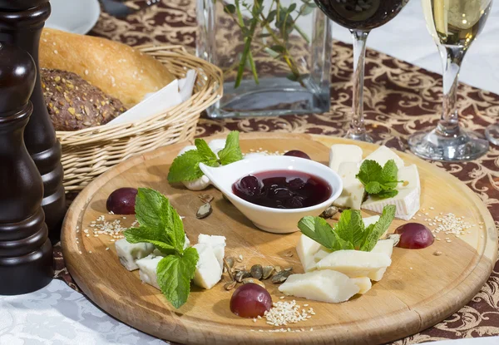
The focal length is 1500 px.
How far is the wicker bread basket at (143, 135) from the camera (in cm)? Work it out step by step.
Opposite edges: (200, 58), (67, 192)
Actual span ~ 16.0 cm
Span in the image = sqrt((200 - 67)**2 + (192 - 58)**2) = 189 px
Depth = focal length * actual span / span in the image = 1500 * 16.0 / 189 = 127.0 cm
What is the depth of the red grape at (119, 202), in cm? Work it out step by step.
Opposite edges: (106, 201), (135, 201)
Actual span ~ 2.3 cm
Span in the image = 135 - 106 = 29 px
Depth = focal length * actual span / span in the image = 1500 * 2.3 / 29 = 119.0 cm
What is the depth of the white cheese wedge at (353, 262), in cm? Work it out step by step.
Opposite edges: (318, 261), (389, 266)
Actual span ~ 5.1 cm
Span in the image = sqrt((389 - 318)**2 + (266 - 261)**2) = 71 px
Depth = focal length * actual span / span in the image = 1500 * 5.1 / 71 = 107.7 cm
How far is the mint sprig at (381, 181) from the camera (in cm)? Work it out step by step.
Opposite edges: (360, 181), (401, 181)
Actual span ~ 3.4 cm
Span in the image = 401 - 360 = 41 px
Depth = focal length * actual span / span in the image = 1500 * 3.4 / 41 = 124.4 cm
